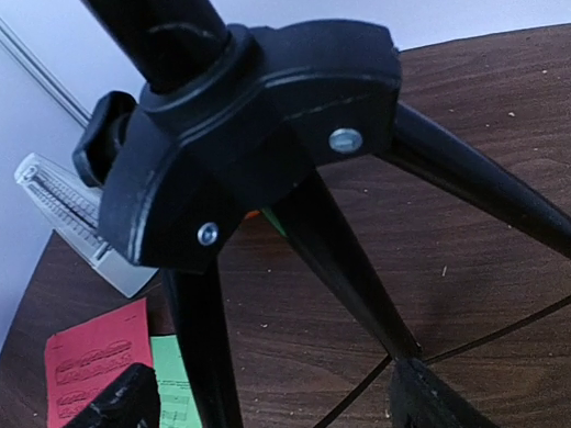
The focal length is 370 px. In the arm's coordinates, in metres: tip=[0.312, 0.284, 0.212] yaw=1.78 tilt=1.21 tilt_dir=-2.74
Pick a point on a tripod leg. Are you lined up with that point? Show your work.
Tripod leg: at (192, 295)
Going straight down, the gripper lands at: (401, 423)
Gap right in the image ≈ -0.001 m
Gap up in the image ≈ 0.013 m
Image right, in the arm's axes = (cos(yaw), sin(yaw)) = (cos(1.78), sin(1.78)) = (-0.208, 0.978)
Image up, in the arm's axes = (-sin(yaw), cos(yaw)) = (-0.978, -0.208)
Move = gap right × image right + gap up × image up = -0.001 × (-0.208, 0.978) + 0.013 × (-0.978, -0.208) = (-0.013, -0.004) m
Target = tip + move = (0.312, 0.284) + (-0.013, -0.004) = (0.299, 0.280) m
Distance to move = √((-0.013)² + (-0.004)²) = 0.014 m
Lined up (within 0.02 m)? 0.014 < 0.02, so yes
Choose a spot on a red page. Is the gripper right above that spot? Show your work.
Red page: at (90, 353)
Going straight down, the gripper lands at: (401, 423)
Gap right in the image ≈ -0.357 m
Gap up in the image ≈ 0.097 m
Image right, in the arm's axes = (cos(yaw), sin(yaw)) = (cos(1.78), sin(1.78)) = (-0.208, 0.978)
Image up, in the arm's axes = (-sin(yaw), cos(yaw)) = (-0.978, -0.208)
Move = gap right × image right + gap up × image up = -0.357 × (-0.208, 0.978) + 0.097 × (-0.978, -0.208) = (-0.021, -0.369) m
Target = tip + move = (0.312, 0.284) + (-0.021, -0.369) = (0.291, -0.085) m
Distance to move = √((-0.021)² + (-0.369)²) = 0.370 m
Lined up (within 0.02 m)? 0.370 ≥ 0.02, so no
